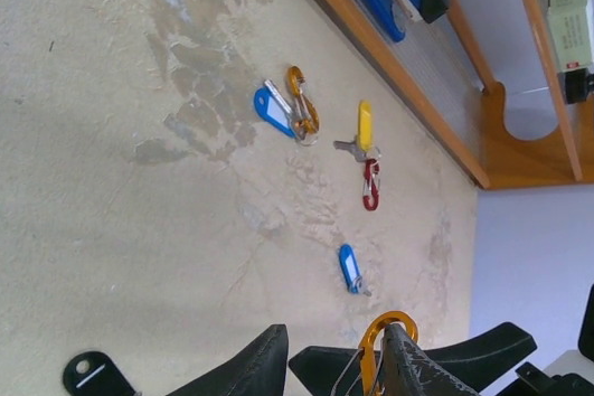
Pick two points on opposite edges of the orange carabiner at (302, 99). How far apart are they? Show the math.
Physical size: about 4.8 cm
Edge pixels: (298, 67), (307, 133)
Apparent size = sqrt((307 - 298)^2 + (133 - 67)^2) = 67 px
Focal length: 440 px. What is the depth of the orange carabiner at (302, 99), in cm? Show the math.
Depth = focal length * physical size / apparent size = 440 * 4.8 / 67 = 31.5 cm
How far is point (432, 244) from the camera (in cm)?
56.6
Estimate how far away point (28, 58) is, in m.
0.18
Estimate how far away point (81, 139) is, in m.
0.20
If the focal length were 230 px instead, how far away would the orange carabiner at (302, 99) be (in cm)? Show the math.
Depth = focal length * physical size / apparent size = 230 * 4.8 / 67 = 16.5 cm
